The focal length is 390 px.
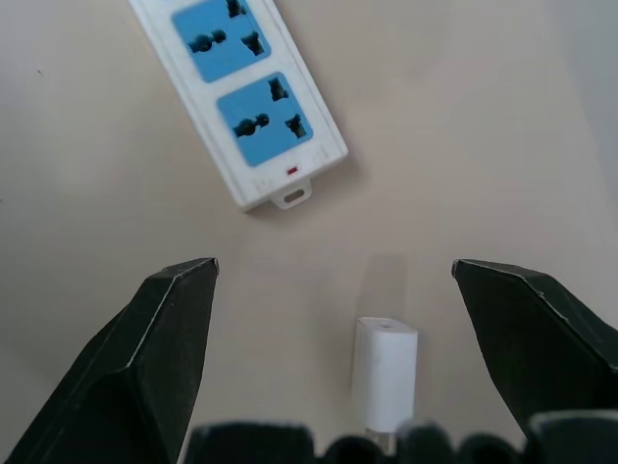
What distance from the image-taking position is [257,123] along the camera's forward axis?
174 mm

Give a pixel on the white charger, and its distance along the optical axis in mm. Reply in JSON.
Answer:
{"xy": [386, 373], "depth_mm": 187}

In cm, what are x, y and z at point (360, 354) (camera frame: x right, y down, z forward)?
(2.6, 6.3, 19.9)

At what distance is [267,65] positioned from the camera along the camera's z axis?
17.4 cm

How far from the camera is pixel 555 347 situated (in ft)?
0.219

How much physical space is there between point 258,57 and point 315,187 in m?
0.070

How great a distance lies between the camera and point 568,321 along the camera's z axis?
6.5 cm

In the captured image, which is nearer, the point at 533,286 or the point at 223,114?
the point at 533,286

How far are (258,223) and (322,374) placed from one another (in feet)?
0.291

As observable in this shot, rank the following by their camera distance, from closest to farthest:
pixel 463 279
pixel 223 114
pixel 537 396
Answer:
pixel 537 396 < pixel 463 279 < pixel 223 114

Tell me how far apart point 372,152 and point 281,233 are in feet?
0.223

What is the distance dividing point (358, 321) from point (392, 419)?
50 mm

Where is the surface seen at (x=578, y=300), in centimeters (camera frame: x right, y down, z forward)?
(4.9, 1.2, 7.0)

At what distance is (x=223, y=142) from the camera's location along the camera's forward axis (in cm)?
17.0

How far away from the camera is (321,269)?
0.211 m

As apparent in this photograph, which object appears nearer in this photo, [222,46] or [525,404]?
[525,404]

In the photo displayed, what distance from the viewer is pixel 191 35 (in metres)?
0.168

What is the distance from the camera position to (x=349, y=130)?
0.693 feet
